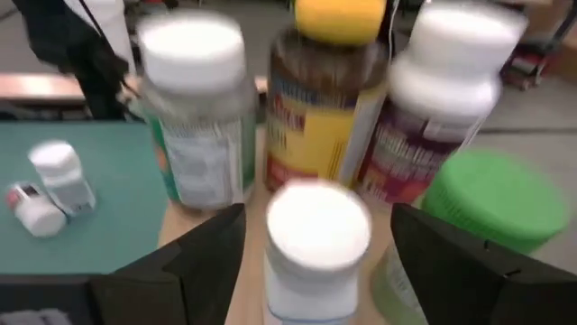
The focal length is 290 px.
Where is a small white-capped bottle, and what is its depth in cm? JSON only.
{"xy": [52, 156], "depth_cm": 31.7}
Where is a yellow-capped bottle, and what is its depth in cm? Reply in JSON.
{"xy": [327, 69], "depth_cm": 14.9}
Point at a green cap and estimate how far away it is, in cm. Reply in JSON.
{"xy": [488, 194], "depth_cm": 10.8}
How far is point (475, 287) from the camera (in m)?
0.064
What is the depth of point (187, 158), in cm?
15.5
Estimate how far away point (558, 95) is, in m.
2.677
